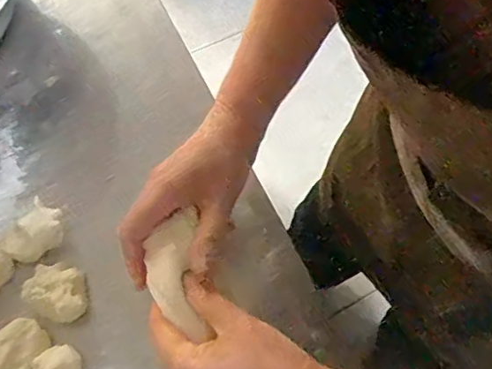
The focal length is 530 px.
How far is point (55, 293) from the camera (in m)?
0.410
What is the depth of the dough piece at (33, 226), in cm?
44.1
